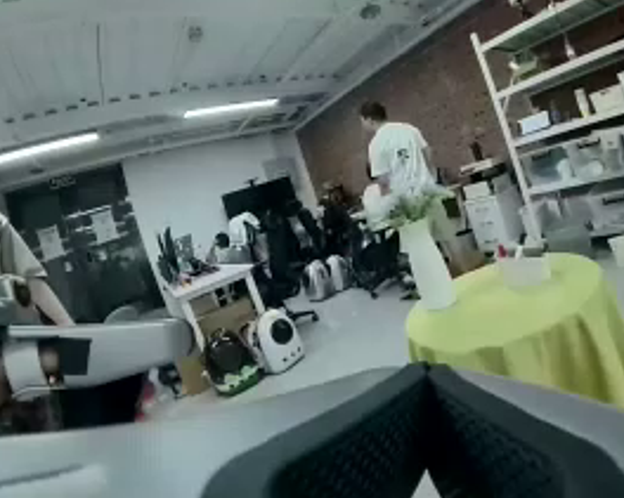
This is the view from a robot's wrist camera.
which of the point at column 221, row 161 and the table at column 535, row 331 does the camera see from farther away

My answer is the point at column 221, row 161.

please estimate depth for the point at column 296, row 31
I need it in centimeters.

329.9 cm.

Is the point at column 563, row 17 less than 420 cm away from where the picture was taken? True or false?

True

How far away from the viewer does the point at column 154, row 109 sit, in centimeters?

I'd estimate 402.8 cm.

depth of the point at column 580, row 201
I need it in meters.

2.465 m from the camera.

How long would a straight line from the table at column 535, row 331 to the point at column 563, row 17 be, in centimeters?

About 250.8 cm apart.

